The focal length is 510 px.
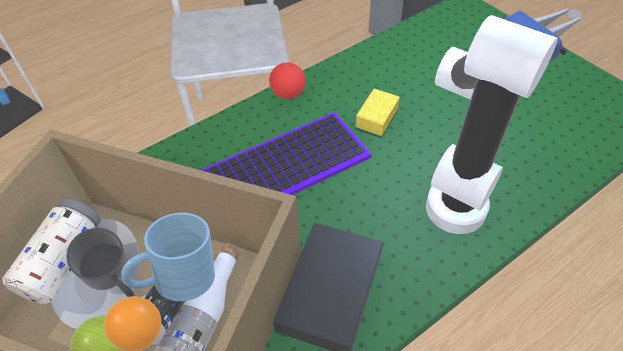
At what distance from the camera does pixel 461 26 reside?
119.0 cm

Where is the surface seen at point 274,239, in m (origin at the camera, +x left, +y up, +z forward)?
(0.046, -0.080, 0.642)

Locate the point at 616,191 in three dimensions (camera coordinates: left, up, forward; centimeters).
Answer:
(-122.0, -6.5, 203.8)

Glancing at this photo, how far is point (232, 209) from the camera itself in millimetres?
741

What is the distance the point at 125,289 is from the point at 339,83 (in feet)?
2.005

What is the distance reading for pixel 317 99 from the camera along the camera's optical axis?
1.048 metres

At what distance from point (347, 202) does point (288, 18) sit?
2.170 meters

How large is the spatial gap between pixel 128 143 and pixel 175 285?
1.781 metres

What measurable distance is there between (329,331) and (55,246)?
1.308 feet

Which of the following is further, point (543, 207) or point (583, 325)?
point (583, 325)

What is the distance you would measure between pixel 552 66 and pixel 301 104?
54.8cm

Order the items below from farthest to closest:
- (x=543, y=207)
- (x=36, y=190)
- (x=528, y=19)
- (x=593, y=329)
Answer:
1. (x=593, y=329)
2. (x=528, y=19)
3. (x=543, y=207)
4. (x=36, y=190)

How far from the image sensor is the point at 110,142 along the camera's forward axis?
2.282 m

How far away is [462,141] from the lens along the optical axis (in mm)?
726

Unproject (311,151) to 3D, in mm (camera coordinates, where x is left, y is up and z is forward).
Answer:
(-1, 44, 937)

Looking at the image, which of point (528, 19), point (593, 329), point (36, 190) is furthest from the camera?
point (593, 329)

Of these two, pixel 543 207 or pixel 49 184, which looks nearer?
pixel 49 184

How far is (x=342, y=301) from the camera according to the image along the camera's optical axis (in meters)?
0.729

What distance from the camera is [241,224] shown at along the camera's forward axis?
0.767 meters

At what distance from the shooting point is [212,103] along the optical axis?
7.952 ft

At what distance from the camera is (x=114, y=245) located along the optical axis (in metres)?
0.759

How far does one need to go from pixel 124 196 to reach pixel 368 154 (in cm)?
42.7
